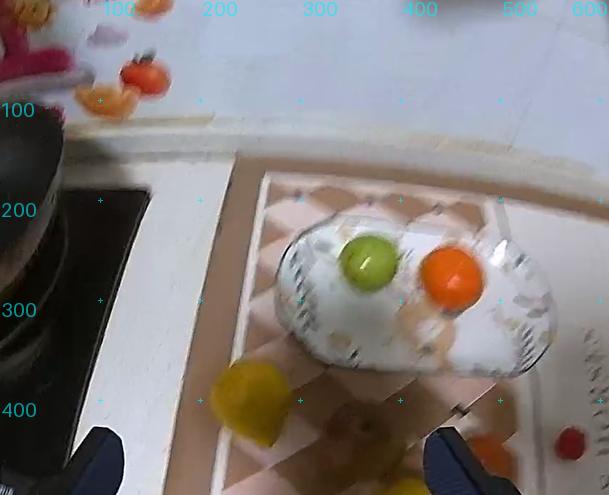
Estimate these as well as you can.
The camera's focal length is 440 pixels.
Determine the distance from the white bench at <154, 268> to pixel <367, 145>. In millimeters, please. 283 mm.
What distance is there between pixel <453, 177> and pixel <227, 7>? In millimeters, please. 334 mm.
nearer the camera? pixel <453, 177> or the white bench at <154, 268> The white bench at <154, 268>.
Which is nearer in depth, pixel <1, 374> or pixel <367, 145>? Pixel <1, 374>.
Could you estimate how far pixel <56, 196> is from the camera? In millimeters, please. 325 mm.
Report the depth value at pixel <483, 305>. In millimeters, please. 414 mm.
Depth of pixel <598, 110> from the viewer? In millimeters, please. 436 mm.
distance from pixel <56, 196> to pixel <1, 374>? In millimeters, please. 190 mm.
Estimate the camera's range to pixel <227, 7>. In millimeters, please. 392 mm.
